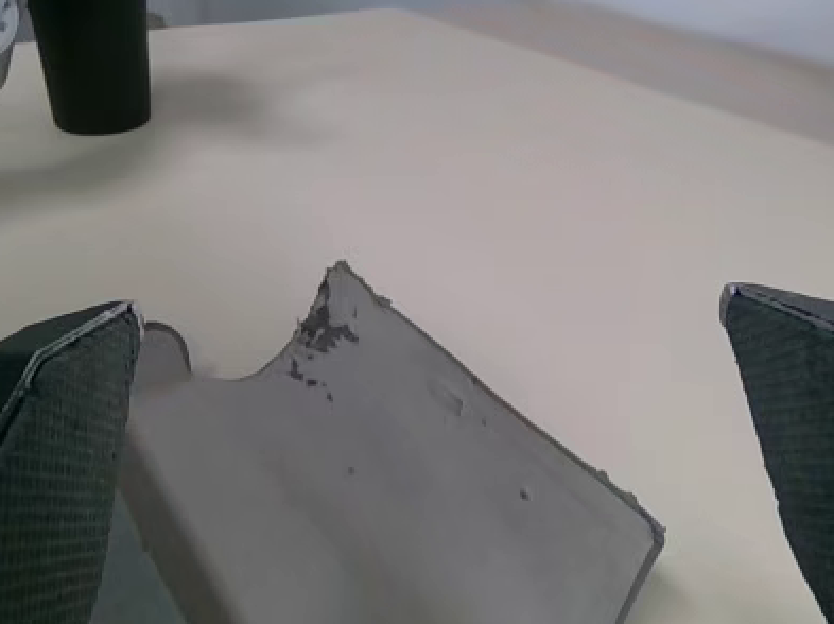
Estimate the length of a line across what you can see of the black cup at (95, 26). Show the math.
True size ≈ 6.5 cm
Edge pixels: (35, 26), (147, 26)
Apparent size = 147 - 35 = 112 px
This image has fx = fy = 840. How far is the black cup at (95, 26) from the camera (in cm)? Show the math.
Depth = focal length × true size / apparent size = 840 × 6.5 / 112 = 48.8 cm
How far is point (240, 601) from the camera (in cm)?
19.1
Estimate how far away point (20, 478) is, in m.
0.068
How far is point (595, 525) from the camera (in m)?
0.190
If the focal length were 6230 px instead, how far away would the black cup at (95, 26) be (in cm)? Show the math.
Depth = focal length × true size / apparent size = 6230 × 6.5 / 112 = 361.6 cm
